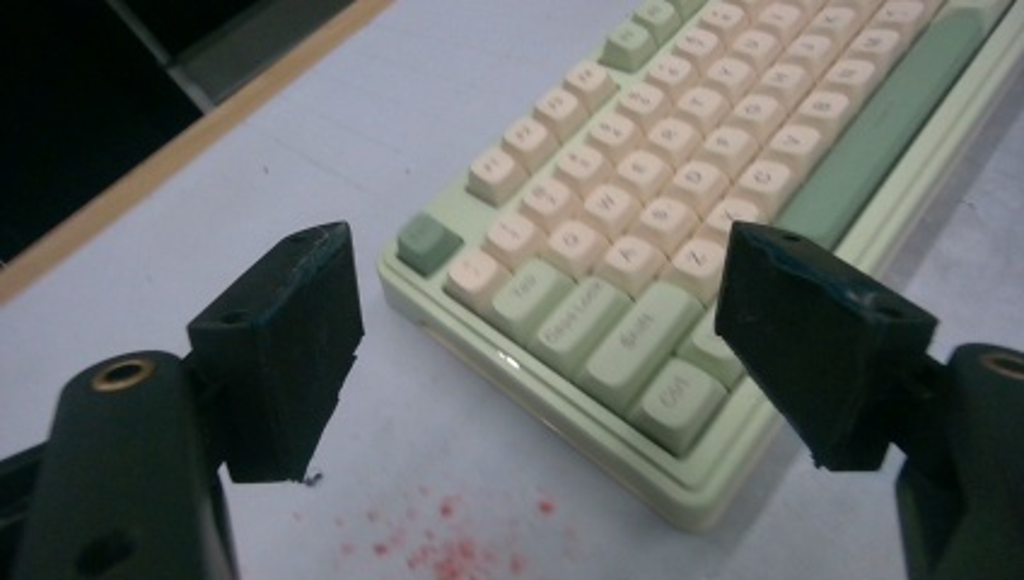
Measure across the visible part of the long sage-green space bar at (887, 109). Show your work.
Physical size ≈ 1.7 cm
Edge pixels: (872, 97), (916, 131)
Size in pixels = √((916 − 872)² + (131 − 97)²) = 56 px
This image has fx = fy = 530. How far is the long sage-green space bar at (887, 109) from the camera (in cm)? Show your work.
Depth = focal length × physical size ÷ size in pixels = 530 × 1.7 ÷ 56 = 16.1 cm
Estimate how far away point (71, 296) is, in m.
0.30
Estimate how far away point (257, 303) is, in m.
0.08
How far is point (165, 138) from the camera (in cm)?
145.7
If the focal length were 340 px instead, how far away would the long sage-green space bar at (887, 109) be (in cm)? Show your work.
Depth = focal length × physical size ÷ size in pixels = 340 × 1.7 ÷ 56 = 10.3 cm
